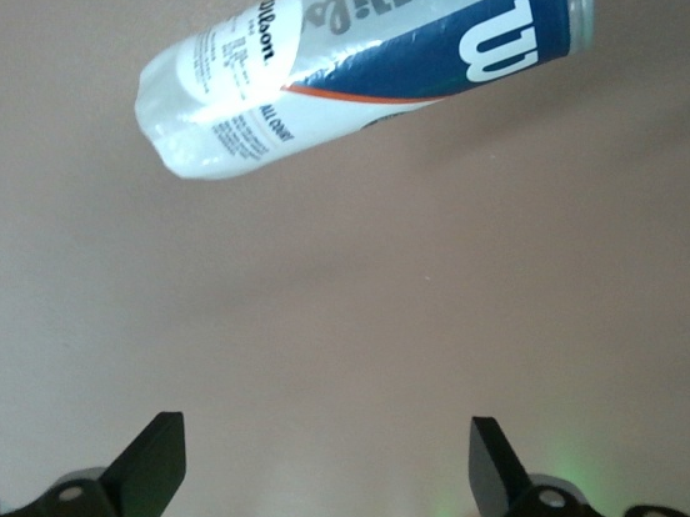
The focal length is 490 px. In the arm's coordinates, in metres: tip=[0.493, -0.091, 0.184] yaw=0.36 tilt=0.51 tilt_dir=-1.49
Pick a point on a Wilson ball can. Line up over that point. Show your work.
Wilson ball can: at (355, 63)
Spot straight below the gripper: (385, 195)
Offset right in the picture ≈ -0.005 m
Offset up in the picture ≈ 0.099 m
Picture right, in the arm's axes = (cos(yaw), sin(yaw)) = (cos(0.36), sin(0.36)) = (0.936, 0.352)
Picture up, in the arm's axes = (-sin(yaw), cos(yaw)) = (-0.352, 0.936)
Move = offset right × picture right + offset up × picture up = -0.005 × (0.936, 0.352) + 0.099 × (-0.352, 0.936) = (-0.040, 0.091) m
New position = tip + move = (0.493, -0.091) + (-0.040, 0.091) = (0.453, 0.000) m
Length of the move = √((-0.040)² + 0.091²) = 0.099 m
Lined up already (within 0.02 m)? 0.099 ≥ 0.02, so no
